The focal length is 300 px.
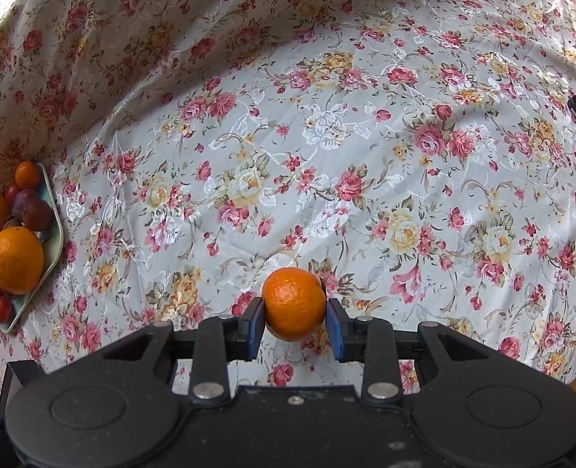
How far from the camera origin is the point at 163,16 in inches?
8.03

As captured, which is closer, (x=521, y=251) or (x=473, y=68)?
(x=521, y=251)

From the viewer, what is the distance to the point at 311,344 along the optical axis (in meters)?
0.194

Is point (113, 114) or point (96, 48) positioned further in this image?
point (113, 114)

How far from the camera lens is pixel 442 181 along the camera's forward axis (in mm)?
207

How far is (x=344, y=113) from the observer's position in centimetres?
23.2

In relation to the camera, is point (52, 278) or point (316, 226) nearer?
point (316, 226)

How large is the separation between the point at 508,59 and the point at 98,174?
0.464m

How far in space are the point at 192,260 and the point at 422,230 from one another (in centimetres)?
17.3

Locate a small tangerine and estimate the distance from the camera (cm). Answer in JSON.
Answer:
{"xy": [294, 304], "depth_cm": 13.0}

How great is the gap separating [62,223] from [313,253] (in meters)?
0.259

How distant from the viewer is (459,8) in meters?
0.256

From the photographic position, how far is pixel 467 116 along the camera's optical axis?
0.701 feet

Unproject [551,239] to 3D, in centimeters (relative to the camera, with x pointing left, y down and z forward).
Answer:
(-22.8, 0.5, 18.2)

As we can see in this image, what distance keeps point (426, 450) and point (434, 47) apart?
13.22 inches

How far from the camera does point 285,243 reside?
0.698 ft

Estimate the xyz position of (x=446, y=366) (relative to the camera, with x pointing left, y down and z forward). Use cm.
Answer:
(-3.9, 3.3, 6.0)

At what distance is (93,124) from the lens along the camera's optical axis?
25.5 cm
